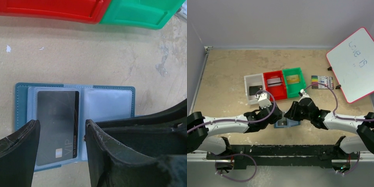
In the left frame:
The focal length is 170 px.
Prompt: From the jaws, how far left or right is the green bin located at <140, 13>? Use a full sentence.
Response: The side offset from the fingertips to the green bin located at <140, 13> works out to 9.7cm to the right.

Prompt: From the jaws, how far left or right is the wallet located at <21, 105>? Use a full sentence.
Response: The side offset from the fingertips to the wallet located at <21, 105> works out to 4.6cm to the left.

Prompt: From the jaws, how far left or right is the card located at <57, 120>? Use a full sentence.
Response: The side offset from the fingertips to the card located at <57, 120> works out to 0.8cm to the left.

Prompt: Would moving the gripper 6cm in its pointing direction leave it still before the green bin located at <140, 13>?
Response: Yep.

